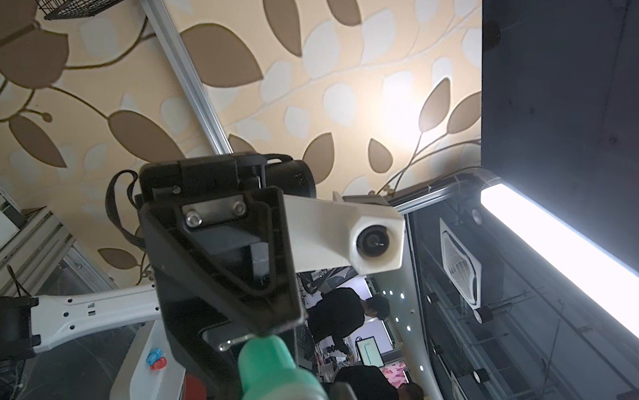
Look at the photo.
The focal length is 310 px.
what is distance of pixel column 582, row 300 to the camera
(Unit: meters) A rough figure will do. Just the number.
0.48
How far off is pixel column 432, row 53 from whoever took this picture, in meters? A rough figure will do. Just the number.
0.61
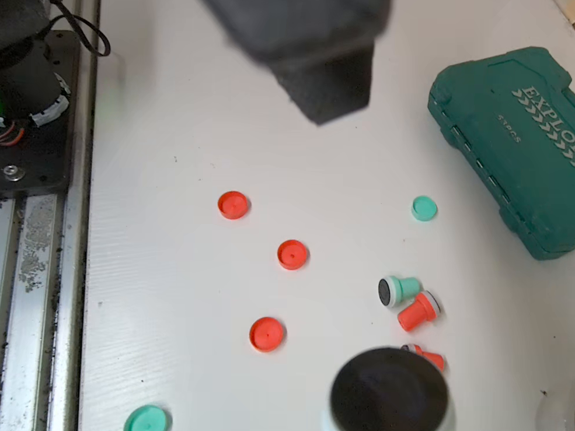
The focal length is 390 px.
what is distance of pixel column 360, row 373 to the camera
(Unit: meters) A rough figure will do. Just the number.
0.08
How far off is pixel column 86, row 277 from whoever took this picture, in meters? A rough figure will do. Just the number.
0.38
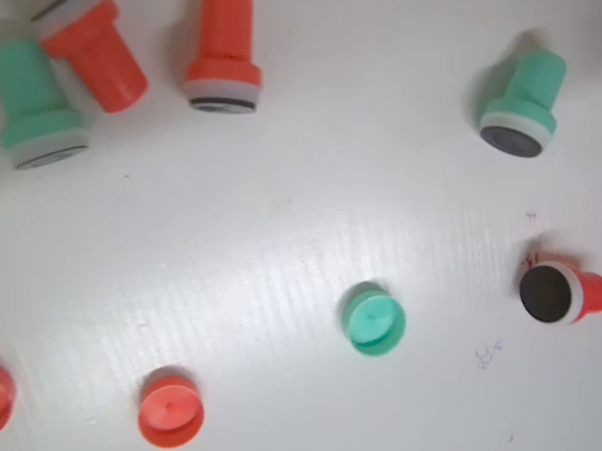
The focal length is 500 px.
what is distance of the red caps seen at column 170, row 409 to the camera
(Unit: meters) A rough figure will do. Just the number.
0.20
How far off is pixel column 304, row 360 from whoever took this picture, in meters? A rough figure will do. Just the number.
0.22
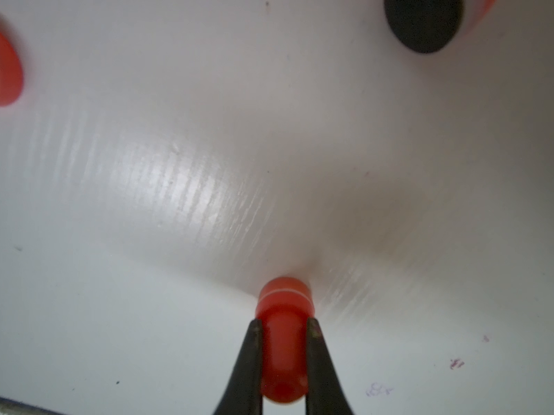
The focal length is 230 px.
what is distance of the red stamp seen at column 283, row 305 to the camera
(Unit: meters) A rough figure will do. Just the number.
0.09
How far off is pixel column 496, row 129 from whoever took this picture, in meters? A rough figure will do. Just the number.
0.09
